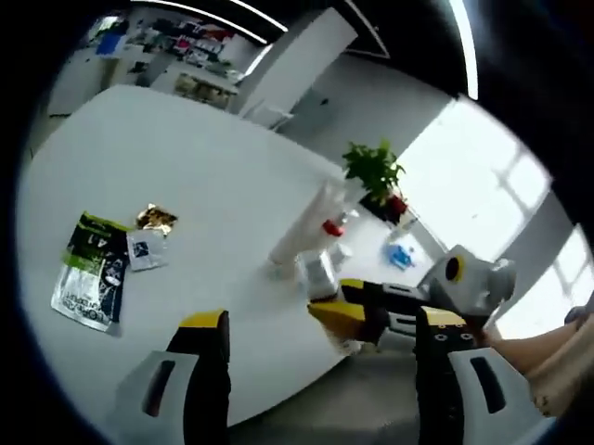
What depth would a depth sensor at the camera report for pixel column 291, row 393? Reply in plain English.

7.4 inches or so.

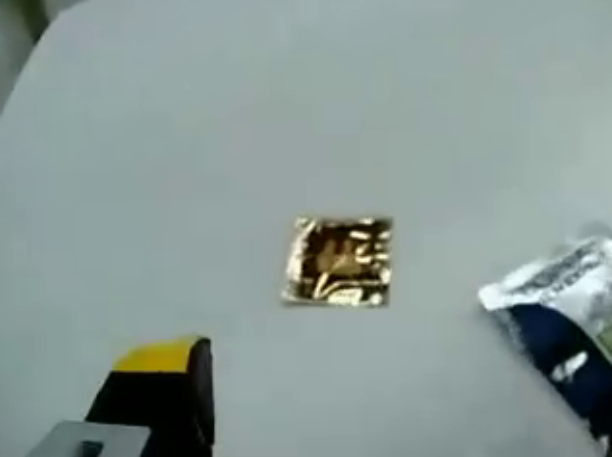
What depth would a depth sensor at the camera report for the green pouch at pixel column 593, row 338? Reply in plain English.

7.1 inches or so.

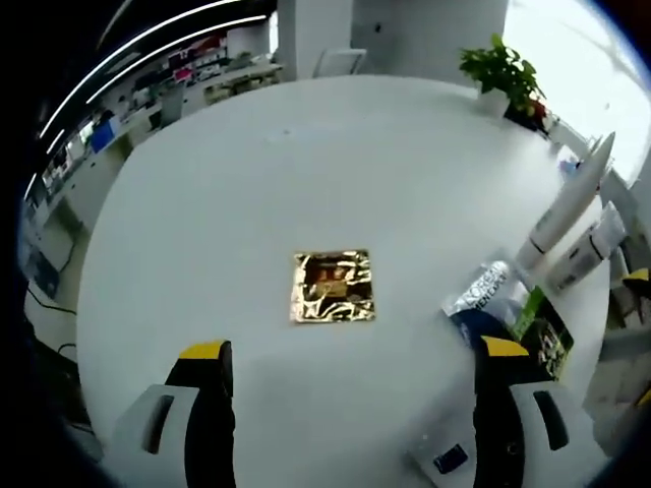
What depth would a depth sensor at the camera report for the gold foil sachet at pixel column 333, row 286? Reply in plain English.

6.6 inches or so.

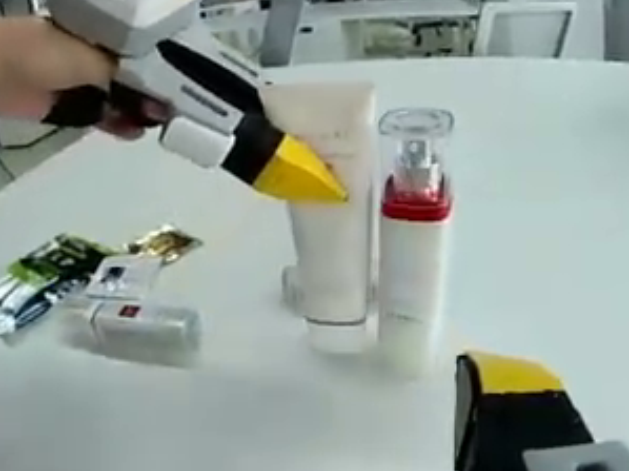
What depth would a depth sensor at the camera report for pixel column 28, row 270? Reply in plain English.

16.0 inches or so.

